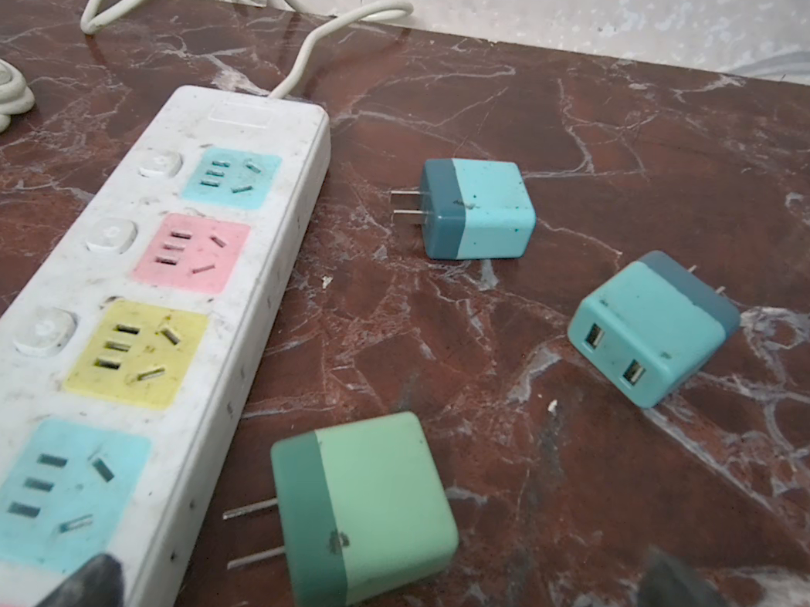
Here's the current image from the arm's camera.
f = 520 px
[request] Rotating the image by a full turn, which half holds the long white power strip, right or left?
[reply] left
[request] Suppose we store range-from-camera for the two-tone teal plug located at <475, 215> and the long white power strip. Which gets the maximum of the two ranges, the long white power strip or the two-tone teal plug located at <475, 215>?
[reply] the two-tone teal plug
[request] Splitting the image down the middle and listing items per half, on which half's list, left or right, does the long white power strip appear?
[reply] left
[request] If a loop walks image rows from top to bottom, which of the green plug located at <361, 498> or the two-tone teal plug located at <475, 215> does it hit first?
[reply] the two-tone teal plug
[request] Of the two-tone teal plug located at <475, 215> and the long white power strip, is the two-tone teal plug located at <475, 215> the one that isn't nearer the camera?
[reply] yes
